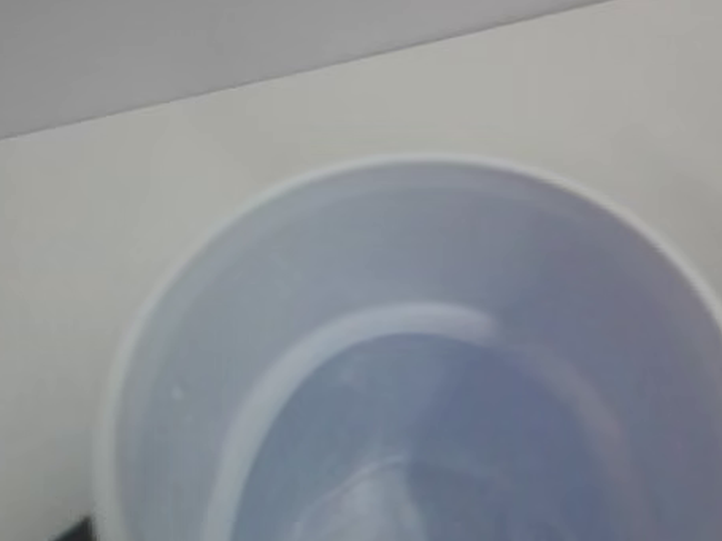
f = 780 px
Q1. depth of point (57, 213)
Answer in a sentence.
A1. The camera sees point (57, 213) at a depth of 29.4cm.

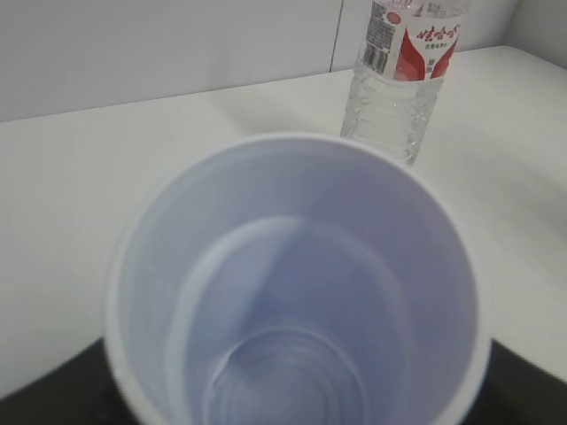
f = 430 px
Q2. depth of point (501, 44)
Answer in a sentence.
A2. The camera sees point (501, 44) at a depth of 74.5cm.

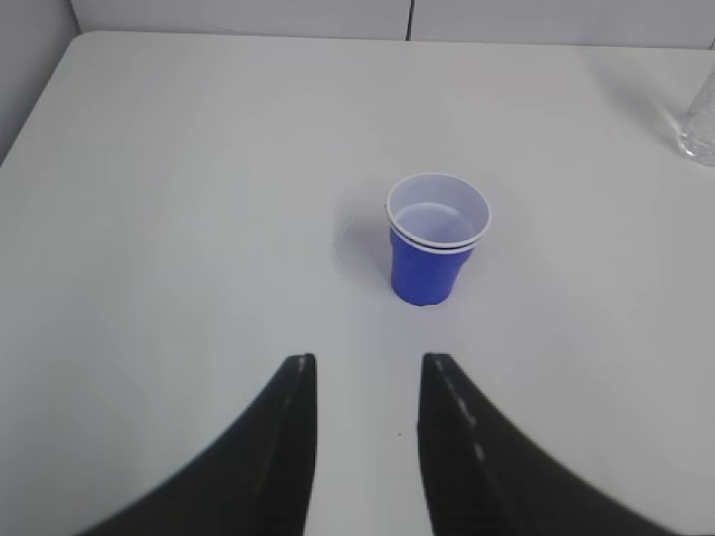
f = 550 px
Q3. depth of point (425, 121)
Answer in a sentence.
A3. The camera sees point (425, 121) at a depth of 59.2cm.

